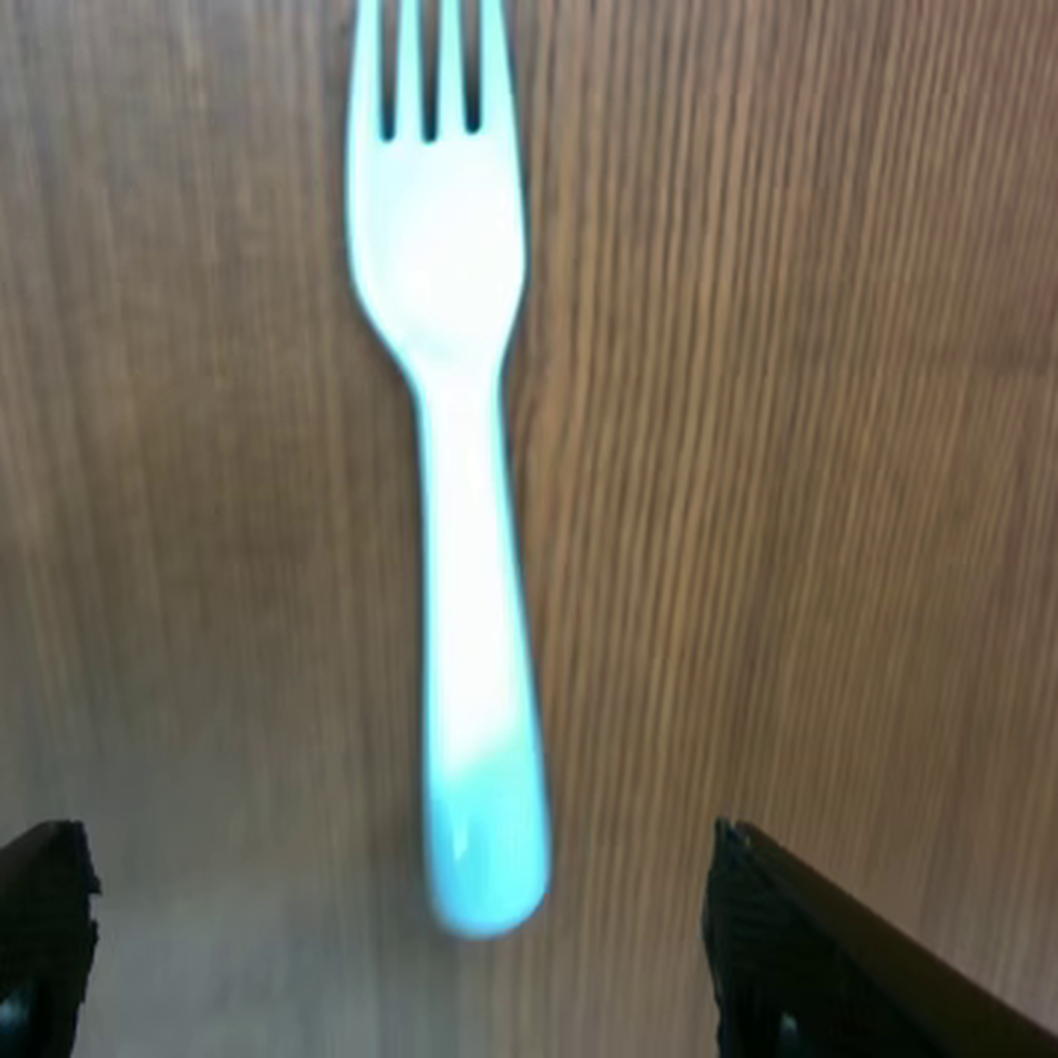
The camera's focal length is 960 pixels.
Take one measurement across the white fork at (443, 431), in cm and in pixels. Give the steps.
True size ≈ 13.7 cm
Opposite edges: (432, 139), (464, 932)
Size in pixels = √((464 - 432)² + (932 - 139)²) = 794 px
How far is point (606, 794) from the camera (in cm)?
18.6
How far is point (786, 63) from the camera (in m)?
0.153
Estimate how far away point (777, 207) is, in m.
0.159
